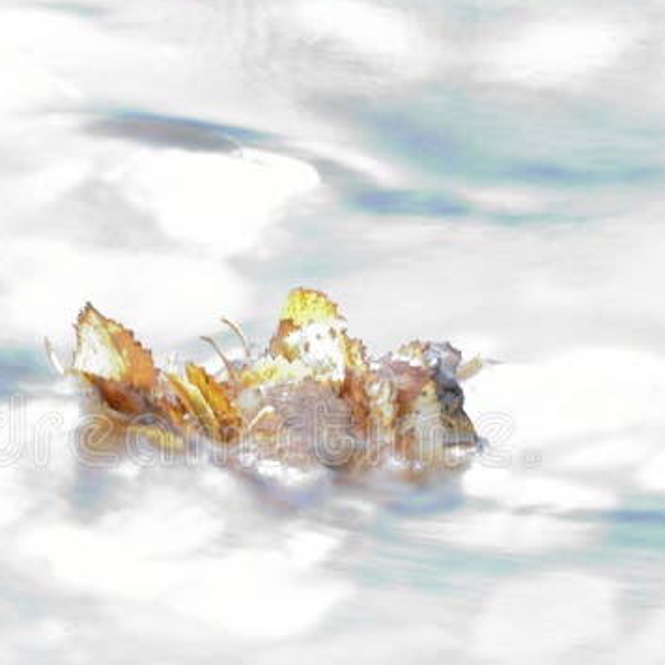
From where the camera is, is pixel [615, 163] the more distant one compared to pixel [312, 471]? Write 1 for yes and 0 for no. Answer: 1
please estimate depth for the submerged leaf portion at [288, 396]
Roughly is fine. Write numbers in words. Answer: One hundred sixteen centimetres
Distance of pixel [170, 38] from the lens? Roughly is fine. Write numbers in words. Answer: One hundred fifty-two centimetres
Estimate the true distance between the submerged leaf portion at [288, 396] and pixel [615, 163]. Roughly is fine. Write numbers in words. Answer: Thirty centimetres
Please verify whether the lens is less than 400 centimetres from pixel [490, 94]. Write 1 for yes and 0 for no. Answer: 1
Could you work out the distance between pixel [490, 94] and pixel [312, 471]? Roughly is fine. Write numbers in words. Answer: Thirty-seven centimetres
